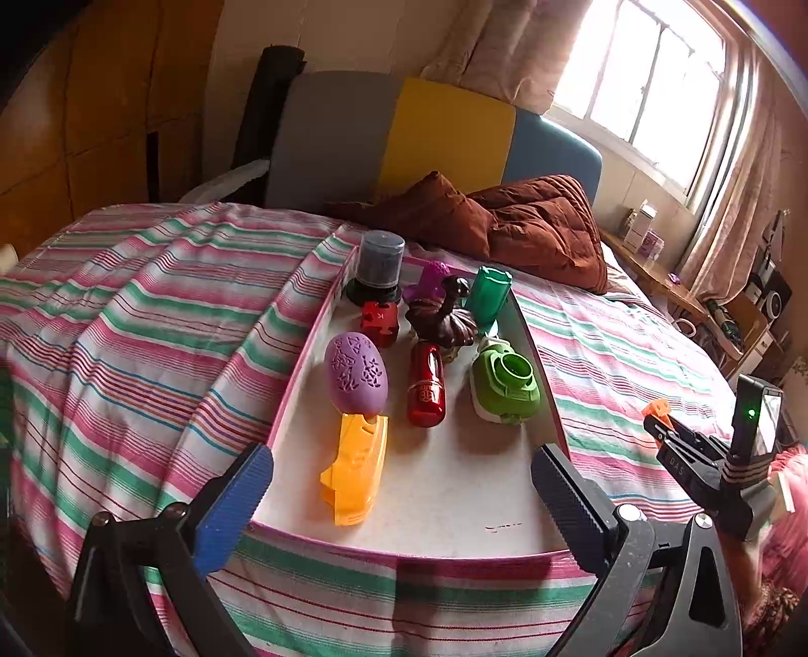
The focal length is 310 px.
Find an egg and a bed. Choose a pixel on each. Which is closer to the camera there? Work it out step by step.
Egg: at (355, 373), depth ~ 20.1 cm
Bed: at (151, 324), depth ~ 23.2 cm
Compare the depths: 20.1 < 23.2
Closer: egg
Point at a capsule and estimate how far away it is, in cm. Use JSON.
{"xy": [425, 386], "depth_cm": 21.4}
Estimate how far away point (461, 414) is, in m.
0.231
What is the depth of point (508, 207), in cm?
57.1
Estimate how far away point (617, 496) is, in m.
0.203
